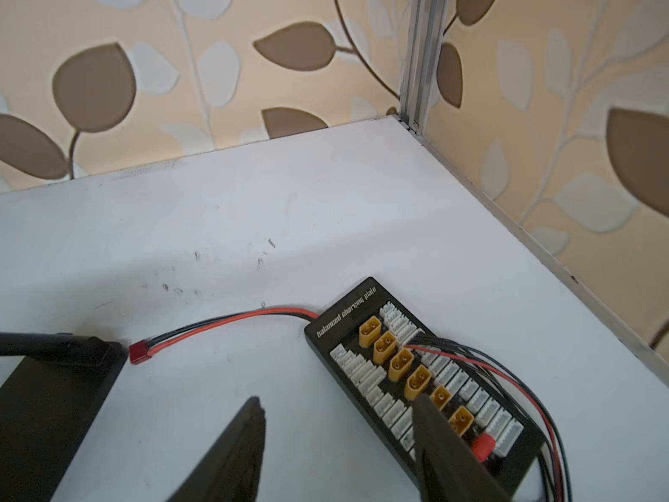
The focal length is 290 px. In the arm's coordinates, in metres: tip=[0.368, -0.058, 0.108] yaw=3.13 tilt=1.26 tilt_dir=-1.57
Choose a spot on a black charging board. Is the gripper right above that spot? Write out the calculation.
Black charging board: pixel (397, 375)
Where the gripper would land: (345, 474)
Gap right in the image ≈ 0.034 m
Gap up in the image ≈ 0.042 m
Image right, in the arm's axes = (cos(yaw), sin(yaw)) = (cos(3.13), sin(3.13)) = (-1.000, 0.012)
Image up, in the arm's axes = (-sin(yaw), cos(yaw)) = (-0.012, -1.000)
Move = gap right × image right + gap up × image up = 0.034 × (-1.000, 0.012) + 0.042 × (-0.012, -1.000) = (-0.035, -0.042) m
Target = tip + move = (0.368, -0.058) + (-0.035, -0.042) = (0.333, -0.100) m
Length of the move = √((-0.035)² + (-0.042)²) = 0.055 m
Lined up (within 0.02 m)? 0.055 ≥ 0.02, so no
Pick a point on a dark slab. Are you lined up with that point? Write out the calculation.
Dark slab: pixel (21, 410)
Where the gripper would land: (345, 474)
Gap right in the image ≈ -0.212 m
Gap up in the image ≈ 0.031 m
Image right, in the arm's axes = (cos(yaw), sin(yaw)) = (cos(3.13), sin(3.13)) = (-1.000, 0.012)
Image up, in the arm's axes = (-sin(yaw), cos(yaw)) = (-0.012, -1.000)
Move = gap right × image right + gap up × image up = -0.212 × (-1.000, 0.012) + 0.031 × (-0.012, -1.000) = (0.212, -0.034) m
Target = tip + move = (0.368, -0.058) + (0.212, -0.034) = (0.580, -0.092) m
Length of the move = √(0.212² + (-0.034)²) = 0.215 m
Lined up (within 0.02 m)? 0.215 ≥ 0.02, so no
